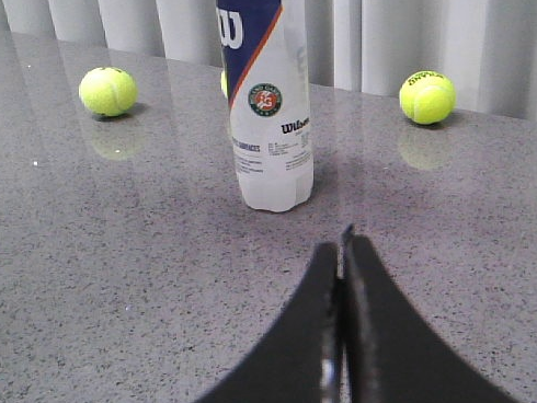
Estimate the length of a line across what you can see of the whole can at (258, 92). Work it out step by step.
Physical span ≈ 6.9 cm
Endpoints: (227, 96), (308, 87)
Span in pixels = √((308 - 227)² + (96 - 87)²) = 81 px
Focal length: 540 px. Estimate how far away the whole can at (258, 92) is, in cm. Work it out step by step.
Distance from the camera = focal length · physical span / span in pixels = 540 · 6.9 / 81 = 46.0 cm
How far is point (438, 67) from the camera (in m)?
0.747
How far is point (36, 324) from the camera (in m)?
0.384
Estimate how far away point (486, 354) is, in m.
0.351
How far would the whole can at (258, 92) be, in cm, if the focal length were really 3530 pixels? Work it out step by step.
Distance from the camera = focal length · physical span / span in pixels = 3530 · 6.9 / 81 = 300.7 cm
